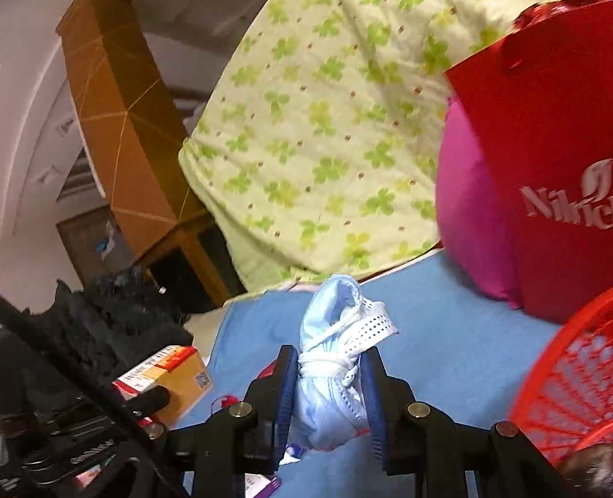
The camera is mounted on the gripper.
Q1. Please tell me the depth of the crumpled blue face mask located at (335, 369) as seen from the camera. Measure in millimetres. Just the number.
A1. 108

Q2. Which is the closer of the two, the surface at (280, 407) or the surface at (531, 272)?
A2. surface at (280, 407)

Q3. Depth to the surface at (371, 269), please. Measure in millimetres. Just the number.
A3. 868

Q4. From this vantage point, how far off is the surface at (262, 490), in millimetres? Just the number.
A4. 261

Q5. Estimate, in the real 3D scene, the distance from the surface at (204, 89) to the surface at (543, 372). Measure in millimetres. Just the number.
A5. 4405

